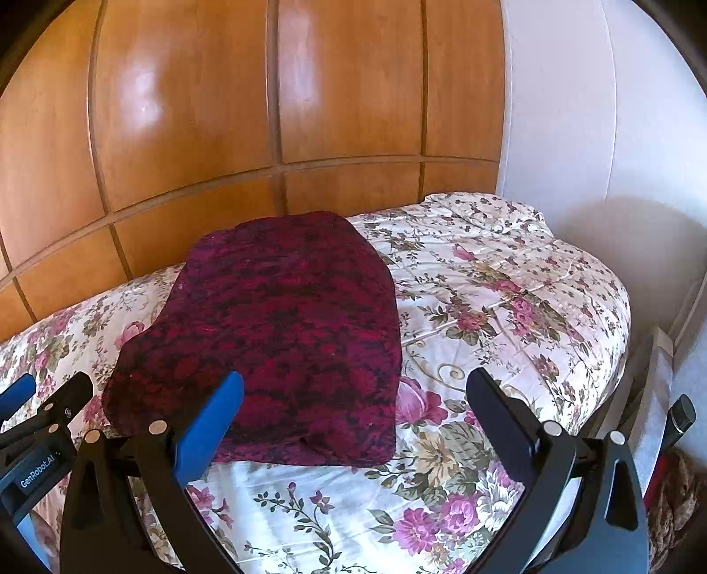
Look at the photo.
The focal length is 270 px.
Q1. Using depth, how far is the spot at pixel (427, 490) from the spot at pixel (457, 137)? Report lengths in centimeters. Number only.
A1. 82.9

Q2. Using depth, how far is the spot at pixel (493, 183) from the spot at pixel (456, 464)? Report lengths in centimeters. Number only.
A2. 93.7

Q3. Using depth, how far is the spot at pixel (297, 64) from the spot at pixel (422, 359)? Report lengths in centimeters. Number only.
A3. 58.4

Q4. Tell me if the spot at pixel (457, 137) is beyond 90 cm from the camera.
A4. No.

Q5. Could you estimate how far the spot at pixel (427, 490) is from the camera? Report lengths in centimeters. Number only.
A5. 14.5

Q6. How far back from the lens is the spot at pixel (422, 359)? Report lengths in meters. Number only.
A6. 0.252

